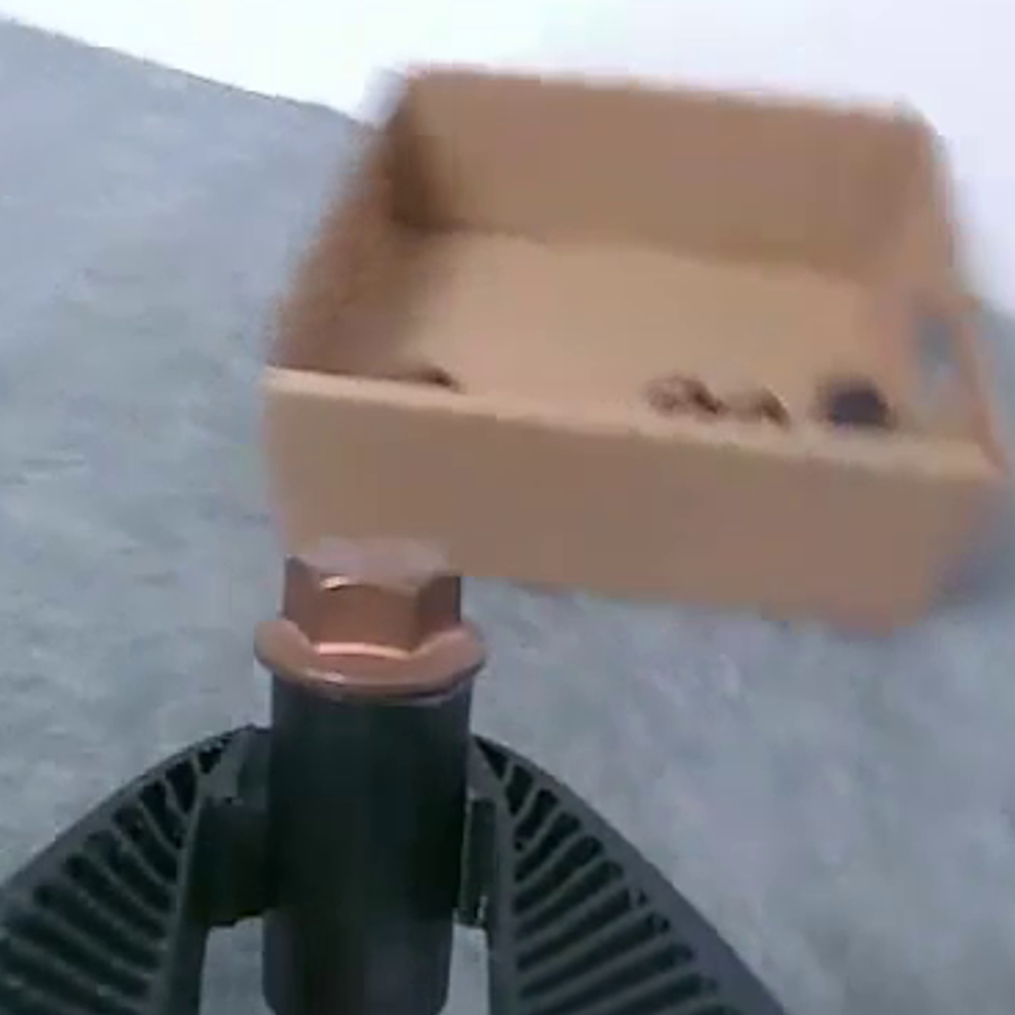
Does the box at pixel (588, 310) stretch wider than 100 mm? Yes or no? Yes
